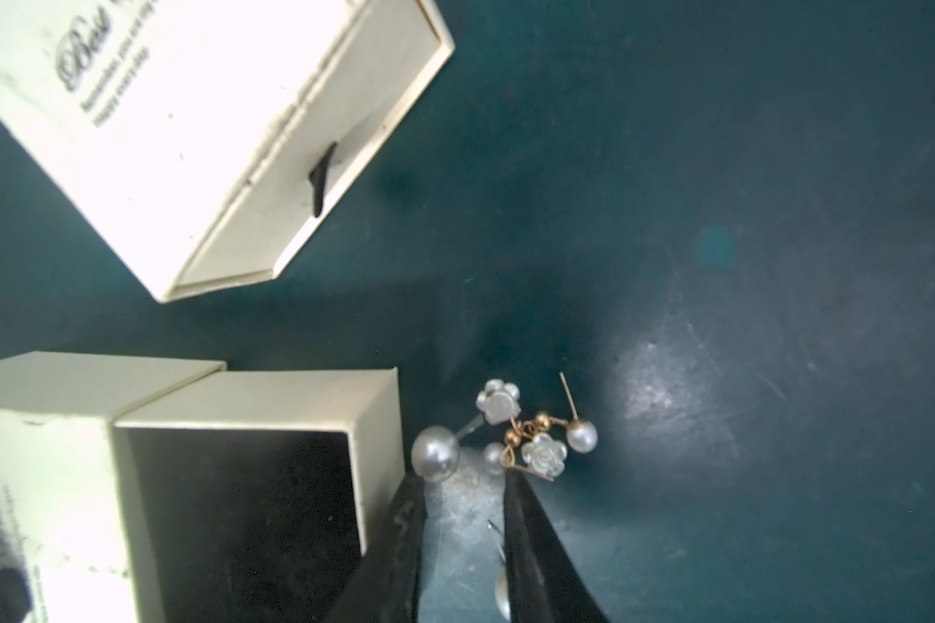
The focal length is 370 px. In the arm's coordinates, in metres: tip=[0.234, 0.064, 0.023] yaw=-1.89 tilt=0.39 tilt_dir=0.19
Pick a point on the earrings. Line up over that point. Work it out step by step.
Earrings: at (523, 436)
Spot straight below the gripper: (458, 470)
Gap right in the image ≈ 0.017 m
Gap up in the image ≈ 0.011 m
Image right, in the arm's axes = (cos(yaw), sin(yaw)) = (cos(-1.89), sin(-1.89)) = (-0.314, -0.949)
Image up, in the arm's axes = (-sin(yaw), cos(yaw)) = (0.949, -0.314)
Move = gap right × image right + gap up × image up = 0.017 × (-0.314, -0.949) + 0.011 × (0.949, -0.314) = (0.005, -0.020) m
New position = tip + move = (0.234, 0.064) + (0.005, -0.020) = (0.239, 0.044) m
Distance to move = √(0.005² + (-0.020)²) = 0.021 m
Lined up before the move (within 0.02 m)? 0.021 ≥ 0.02, so no
